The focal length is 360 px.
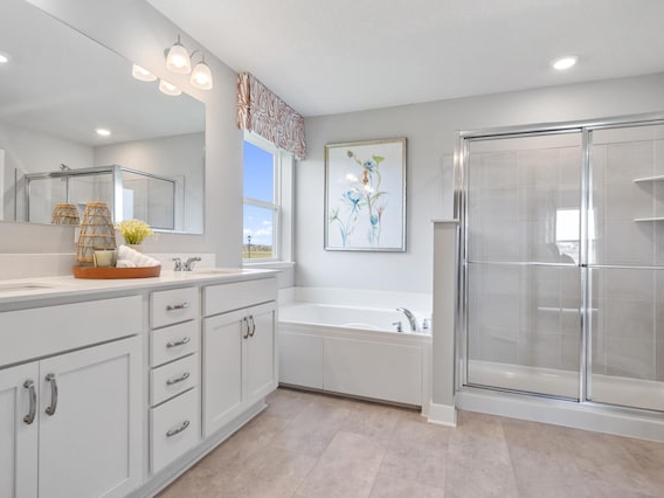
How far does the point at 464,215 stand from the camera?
8.25ft

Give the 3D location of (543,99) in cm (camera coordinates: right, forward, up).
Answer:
(169, 296, 120)

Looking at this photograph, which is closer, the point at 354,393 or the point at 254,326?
the point at 254,326

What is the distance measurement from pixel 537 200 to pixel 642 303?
965mm

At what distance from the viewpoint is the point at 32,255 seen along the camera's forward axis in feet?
4.92

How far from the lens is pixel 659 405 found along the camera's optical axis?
7.41 ft

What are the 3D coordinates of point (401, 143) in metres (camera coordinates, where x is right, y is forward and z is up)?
(0.63, 3.31, 0.96)

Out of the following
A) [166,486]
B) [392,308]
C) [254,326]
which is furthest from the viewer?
[392,308]

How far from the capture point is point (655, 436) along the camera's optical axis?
207 cm

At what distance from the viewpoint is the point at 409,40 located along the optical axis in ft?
7.53

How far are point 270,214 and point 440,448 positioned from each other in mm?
2464

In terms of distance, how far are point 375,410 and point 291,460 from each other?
758 mm

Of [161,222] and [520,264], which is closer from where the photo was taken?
[161,222]

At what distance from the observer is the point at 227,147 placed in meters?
2.59

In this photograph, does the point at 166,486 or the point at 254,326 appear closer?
the point at 166,486

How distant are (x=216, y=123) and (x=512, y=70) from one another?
2.16 meters

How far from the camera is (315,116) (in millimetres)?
3626

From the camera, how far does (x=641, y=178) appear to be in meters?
2.51

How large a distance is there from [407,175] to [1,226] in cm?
283

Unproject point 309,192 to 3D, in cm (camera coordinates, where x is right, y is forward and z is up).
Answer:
(-24, 368, 58)

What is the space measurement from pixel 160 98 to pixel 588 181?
2706 millimetres

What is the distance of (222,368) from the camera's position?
1.78 metres

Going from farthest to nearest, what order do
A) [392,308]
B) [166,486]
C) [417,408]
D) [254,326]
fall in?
[392,308]
[417,408]
[254,326]
[166,486]
